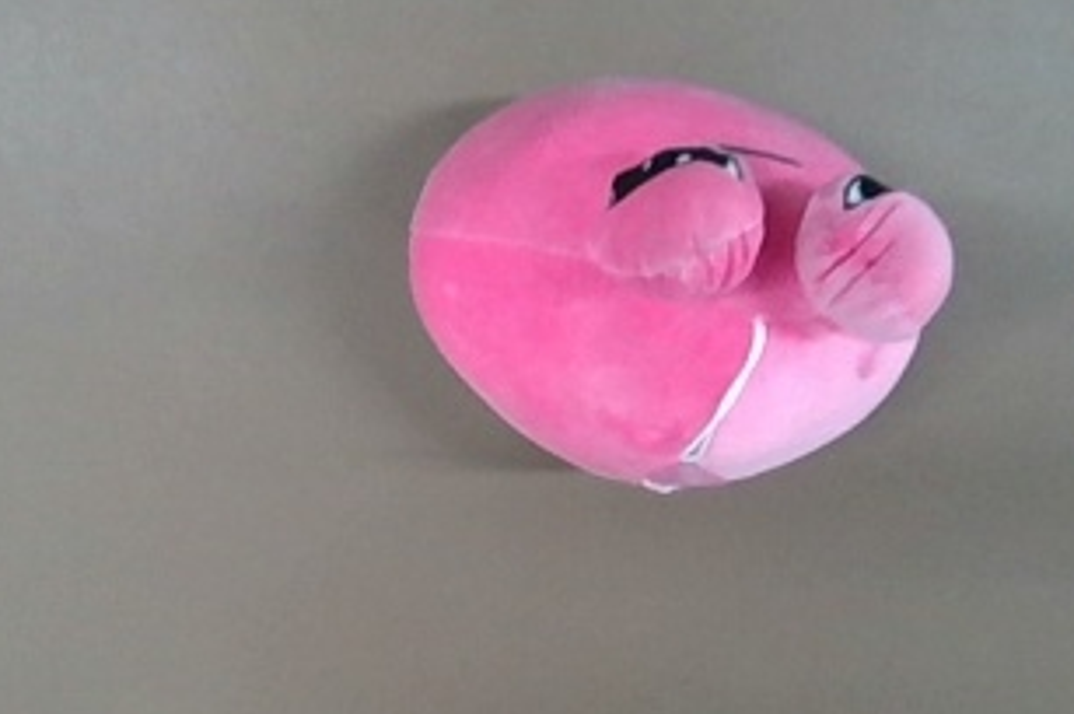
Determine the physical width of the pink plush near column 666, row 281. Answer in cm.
I'd put it at 17.8cm.
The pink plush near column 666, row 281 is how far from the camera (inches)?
The camera is 15.7in from the pink plush near column 666, row 281.
